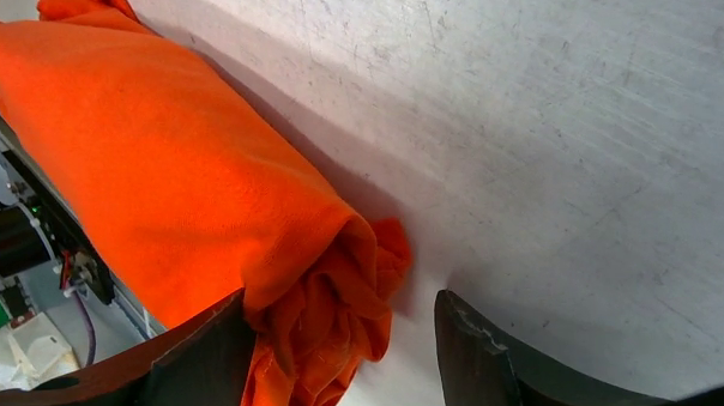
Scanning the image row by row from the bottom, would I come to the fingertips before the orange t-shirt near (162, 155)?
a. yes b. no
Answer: a. yes
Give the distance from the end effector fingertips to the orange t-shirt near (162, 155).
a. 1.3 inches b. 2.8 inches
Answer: b. 2.8 inches
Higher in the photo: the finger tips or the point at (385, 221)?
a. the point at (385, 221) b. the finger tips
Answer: a. the point at (385, 221)
